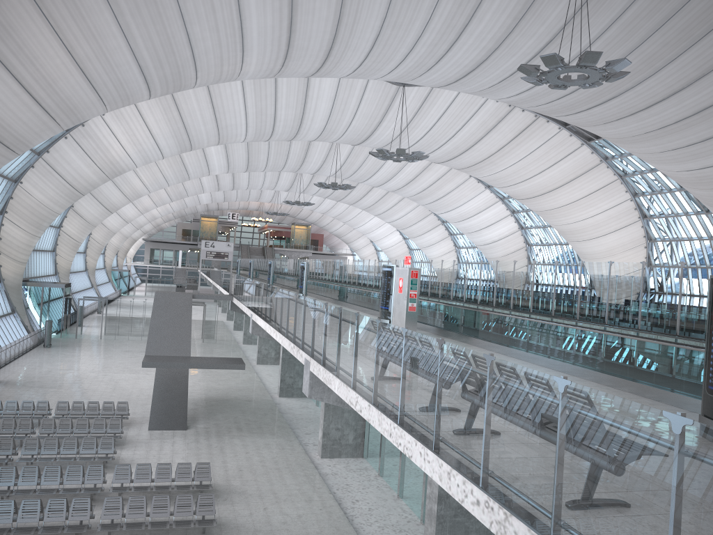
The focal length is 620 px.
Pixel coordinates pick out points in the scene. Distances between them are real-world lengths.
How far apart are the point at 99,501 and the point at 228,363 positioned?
7.06m

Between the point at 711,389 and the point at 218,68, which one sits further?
the point at 218,68

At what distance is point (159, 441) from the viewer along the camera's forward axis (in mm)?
22225

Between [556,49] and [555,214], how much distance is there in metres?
27.0

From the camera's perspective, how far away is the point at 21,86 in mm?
22964

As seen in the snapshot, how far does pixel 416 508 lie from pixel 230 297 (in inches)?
599

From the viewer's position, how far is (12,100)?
23.2 m

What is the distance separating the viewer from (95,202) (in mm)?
58028

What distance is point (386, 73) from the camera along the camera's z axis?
104ft

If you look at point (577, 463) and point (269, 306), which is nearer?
point (577, 463)

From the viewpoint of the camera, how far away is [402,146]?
49.9 metres

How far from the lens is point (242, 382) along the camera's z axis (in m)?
34.1

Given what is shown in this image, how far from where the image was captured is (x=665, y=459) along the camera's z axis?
10.1 ft

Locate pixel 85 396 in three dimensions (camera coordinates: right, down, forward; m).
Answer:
(-12.47, 5.91, 28.40)

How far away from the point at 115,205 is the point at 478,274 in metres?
50.2

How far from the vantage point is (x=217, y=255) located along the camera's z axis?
3047 centimetres

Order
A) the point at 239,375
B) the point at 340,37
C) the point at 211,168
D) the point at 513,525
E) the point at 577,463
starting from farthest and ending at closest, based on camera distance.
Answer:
the point at 211,168 > the point at 239,375 > the point at 340,37 > the point at 513,525 > the point at 577,463

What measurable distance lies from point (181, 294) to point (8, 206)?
59.5 ft

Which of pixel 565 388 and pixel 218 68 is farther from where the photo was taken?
pixel 218 68

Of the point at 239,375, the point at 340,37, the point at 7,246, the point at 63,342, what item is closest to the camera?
the point at 340,37

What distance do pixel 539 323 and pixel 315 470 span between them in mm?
10656

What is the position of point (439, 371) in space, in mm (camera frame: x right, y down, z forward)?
(778, 974, 5777)

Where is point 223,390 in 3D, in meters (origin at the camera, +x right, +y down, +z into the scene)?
(-6.81, 6.31, 31.70)
